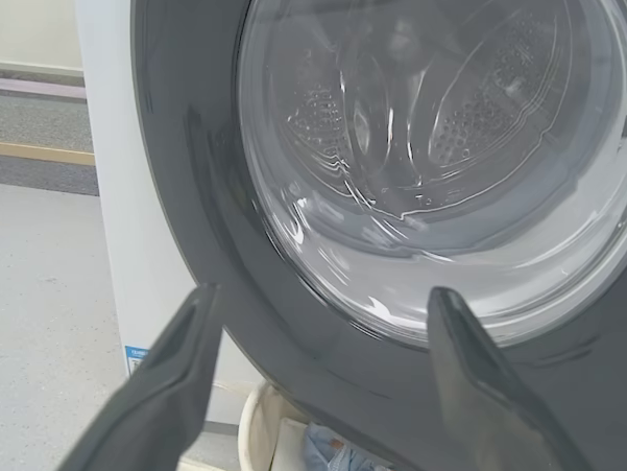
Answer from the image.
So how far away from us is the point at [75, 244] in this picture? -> About 111.8 centimetres.
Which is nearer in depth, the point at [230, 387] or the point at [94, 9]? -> The point at [94, 9].
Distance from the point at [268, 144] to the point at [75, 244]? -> About 78.5 centimetres.
